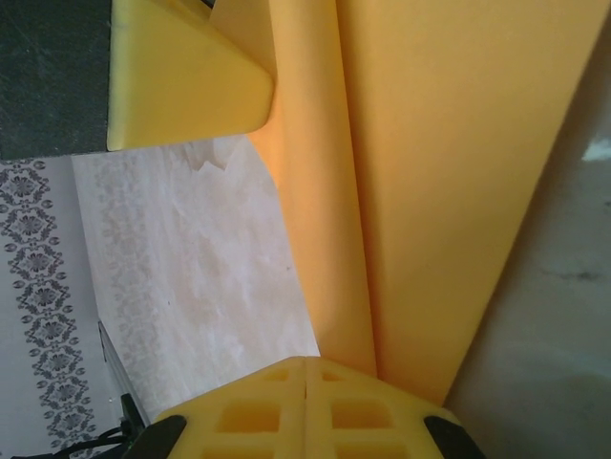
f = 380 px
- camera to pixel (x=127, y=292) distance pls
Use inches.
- Around 13.8 in.
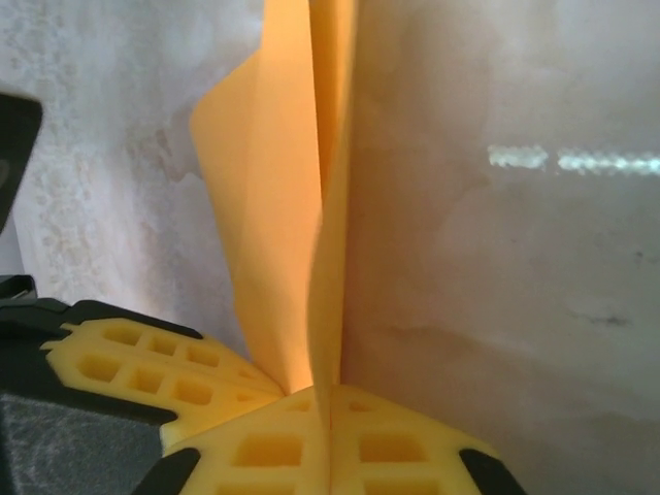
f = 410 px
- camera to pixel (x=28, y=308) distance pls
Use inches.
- Around 4.6 in.
